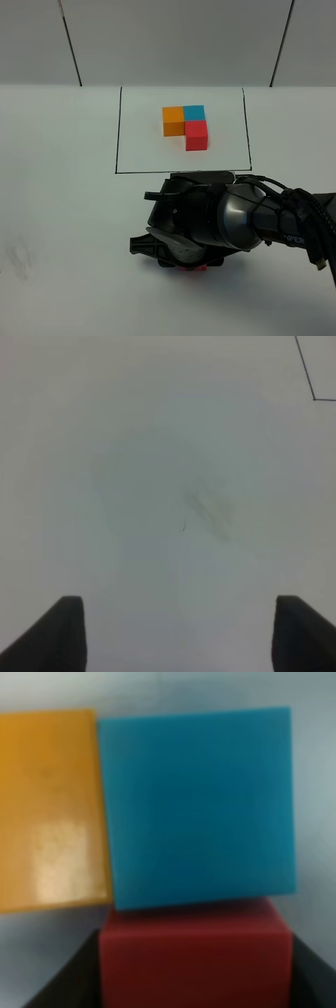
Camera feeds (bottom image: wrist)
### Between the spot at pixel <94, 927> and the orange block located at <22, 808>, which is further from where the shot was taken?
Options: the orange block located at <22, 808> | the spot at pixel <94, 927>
the spot at pixel <94, 927>

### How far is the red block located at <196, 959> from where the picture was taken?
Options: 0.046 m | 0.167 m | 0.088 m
0.088 m

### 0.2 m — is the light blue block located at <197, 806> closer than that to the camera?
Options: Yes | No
Yes

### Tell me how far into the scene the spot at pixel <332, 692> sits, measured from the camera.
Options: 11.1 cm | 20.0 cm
11.1 cm

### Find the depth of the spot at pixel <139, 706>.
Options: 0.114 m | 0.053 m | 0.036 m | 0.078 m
0.114 m

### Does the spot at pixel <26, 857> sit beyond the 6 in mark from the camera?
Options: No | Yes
No

